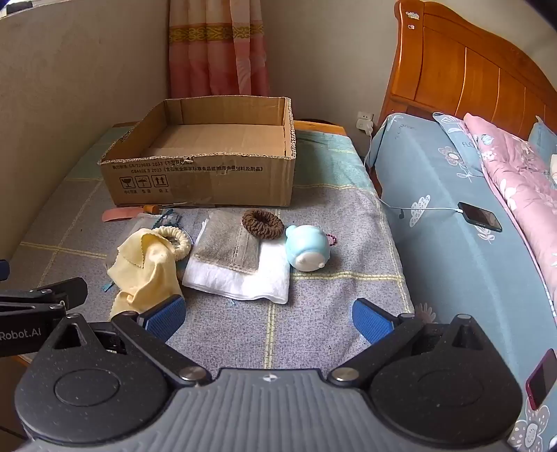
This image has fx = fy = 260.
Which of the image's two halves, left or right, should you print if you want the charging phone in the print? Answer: right
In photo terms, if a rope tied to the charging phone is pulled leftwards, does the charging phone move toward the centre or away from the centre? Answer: toward the centre
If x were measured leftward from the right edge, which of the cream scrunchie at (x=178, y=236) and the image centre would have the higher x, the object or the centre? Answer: the object
